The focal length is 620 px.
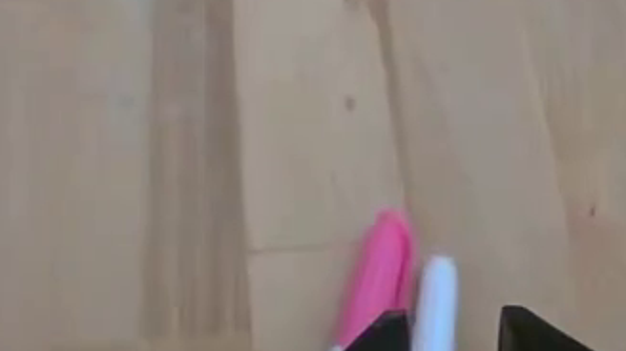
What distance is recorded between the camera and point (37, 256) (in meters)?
0.165

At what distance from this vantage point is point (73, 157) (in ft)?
0.573

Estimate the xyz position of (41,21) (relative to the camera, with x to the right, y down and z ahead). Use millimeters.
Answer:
(-76, -43, 188)

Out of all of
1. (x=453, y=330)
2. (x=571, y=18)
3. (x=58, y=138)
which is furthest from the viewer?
(x=571, y=18)

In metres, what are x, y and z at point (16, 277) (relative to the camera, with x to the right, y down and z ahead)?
(-0.074, 0.026, 0.163)

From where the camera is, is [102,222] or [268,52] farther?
[268,52]

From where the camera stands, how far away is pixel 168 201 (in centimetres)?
17.2

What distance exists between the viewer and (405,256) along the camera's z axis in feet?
0.545

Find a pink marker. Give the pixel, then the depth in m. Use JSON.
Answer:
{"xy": [371, 279], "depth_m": 0.160}

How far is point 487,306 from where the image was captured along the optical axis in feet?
0.544

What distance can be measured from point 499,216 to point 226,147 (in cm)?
8.0

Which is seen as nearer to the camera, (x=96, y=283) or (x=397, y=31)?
(x=96, y=283)

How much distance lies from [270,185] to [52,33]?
0.075 metres

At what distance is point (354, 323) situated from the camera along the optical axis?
15.6 cm

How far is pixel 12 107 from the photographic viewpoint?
0.179 meters

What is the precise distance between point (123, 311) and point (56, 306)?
1.6 centimetres

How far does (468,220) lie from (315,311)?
0.167 ft

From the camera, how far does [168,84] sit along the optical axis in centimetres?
18.4
